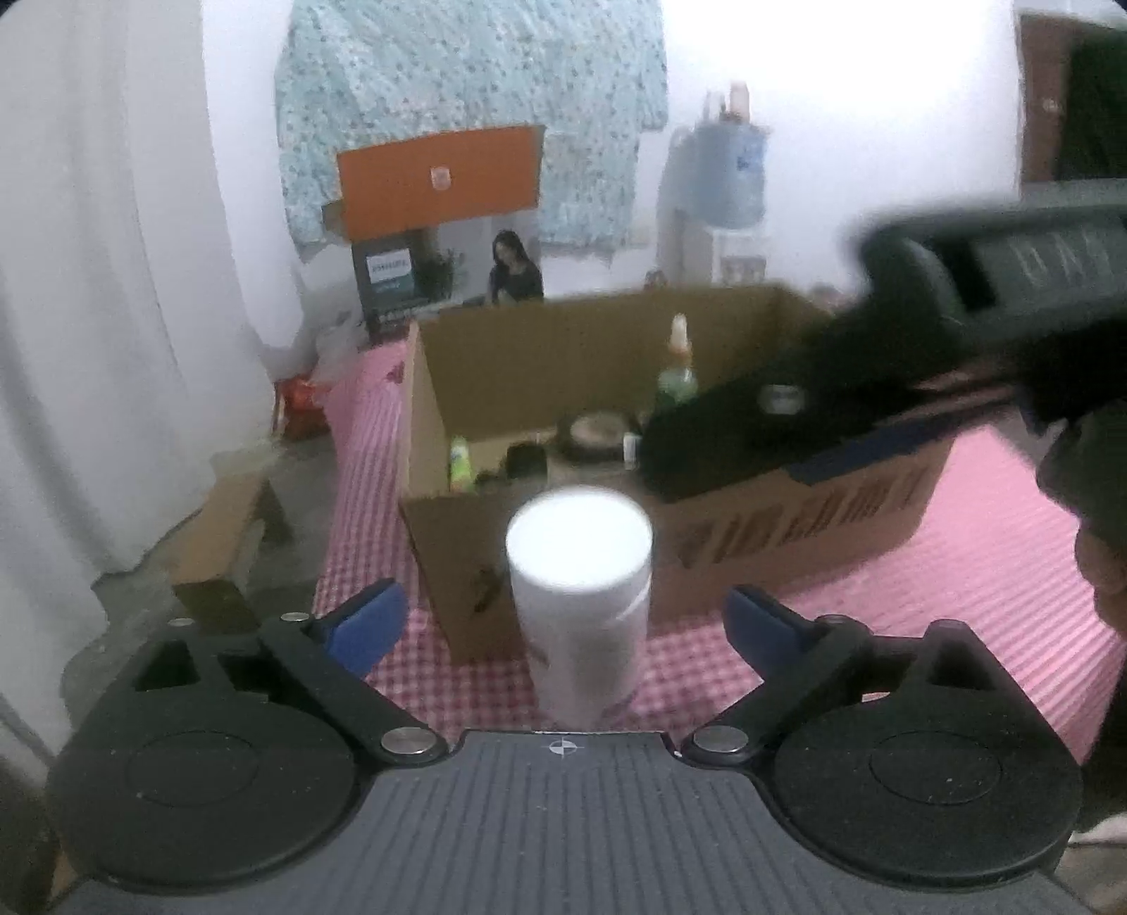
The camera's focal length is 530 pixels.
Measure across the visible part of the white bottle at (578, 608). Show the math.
True size ≈ 4.7 cm
Opposite edges: (515, 608), (649, 608)
Apparent size = 649 - 515 = 134 px
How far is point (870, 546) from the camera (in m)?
0.290
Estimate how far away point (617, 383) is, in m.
0.432
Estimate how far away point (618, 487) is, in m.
0.211
